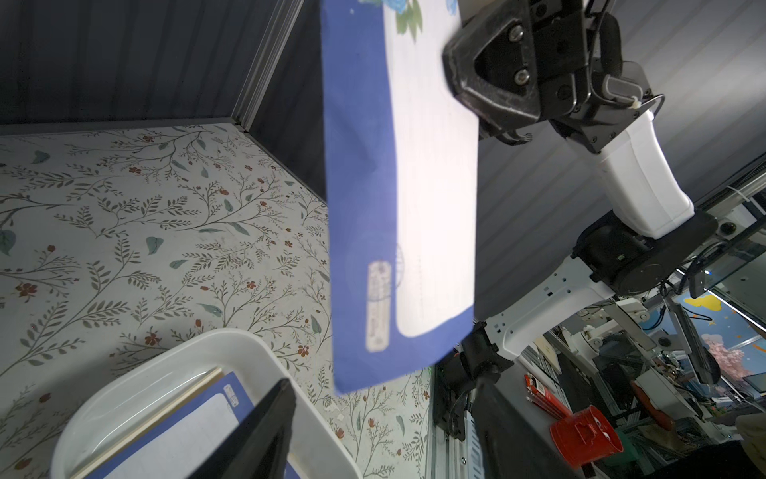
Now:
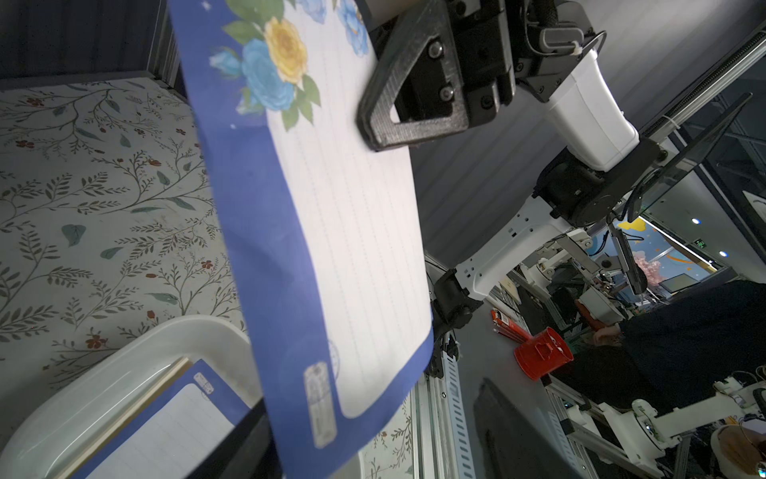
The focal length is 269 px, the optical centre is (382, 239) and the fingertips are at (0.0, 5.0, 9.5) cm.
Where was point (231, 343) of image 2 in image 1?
[260, 360]
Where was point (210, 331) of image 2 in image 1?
[245, 346]
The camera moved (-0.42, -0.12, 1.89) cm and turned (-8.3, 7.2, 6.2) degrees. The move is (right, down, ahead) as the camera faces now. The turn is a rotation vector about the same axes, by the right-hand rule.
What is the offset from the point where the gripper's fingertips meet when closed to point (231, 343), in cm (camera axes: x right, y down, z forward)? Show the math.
In image 1: (260, 360)
Lens distortion: small
Corrected for the turn = (260, 360) rotated by (8.3, -7.2, -6.2) degrees = (237, 336)
Shift in y = 336 - 343 = -7 px, too small to triangulate
Depth by eye ~ 28.9 cm
Right of the camera ~ -16.3 cm
Down from the camera ~ 10.5 cm
Offset = (right, down, depth) - fingertips = (-16.3, 10.5, 28.9) - (0.0, 5.0, 9.5) = (-16.3, 5.5, 19.4) cm
Would the fingertips close on that exact spot? no
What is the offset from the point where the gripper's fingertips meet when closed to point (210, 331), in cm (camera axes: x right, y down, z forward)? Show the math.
In image 1: (245, 346)
Lens distortion: small
Corrected for the turn = (245, 346) rotated by (8.3, -7.2, -6.2) degrees = (219, 325)
Shift in x = 219 - 210 = 9 px, too small to triangulate
Depth by eye ~ 28.0 cm
Right of the camera ~ -17.9 cm
Down from the camera ~ 9.1 cm
Offset = (right, down, depth) - fingertips = (-17.9, 9.1, 28.0) - (0.0, 5.0, 9.5) = (-17.9, 4.1, 18.5) cm
Would the fingertips close on that exact spot? no
